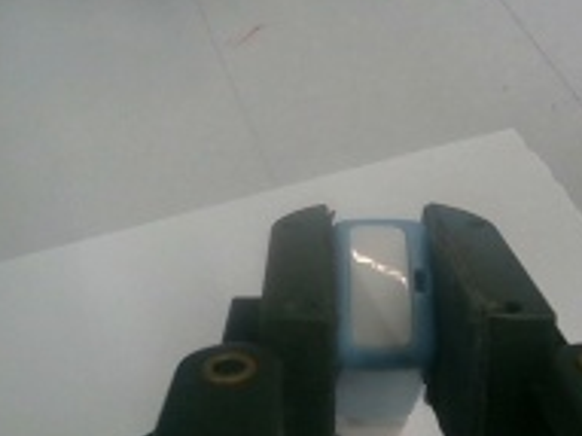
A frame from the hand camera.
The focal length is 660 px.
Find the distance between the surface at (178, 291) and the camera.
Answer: Around 15.3 cm
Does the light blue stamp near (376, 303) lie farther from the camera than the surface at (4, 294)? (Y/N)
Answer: N
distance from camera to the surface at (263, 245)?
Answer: Around 16.0 cm
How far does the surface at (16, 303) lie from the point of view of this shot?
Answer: Around 15.1 cm
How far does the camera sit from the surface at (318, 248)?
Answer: Around 8.1 cm
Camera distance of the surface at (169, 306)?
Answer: Around 15.1 cm
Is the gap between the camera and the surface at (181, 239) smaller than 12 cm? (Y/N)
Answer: N
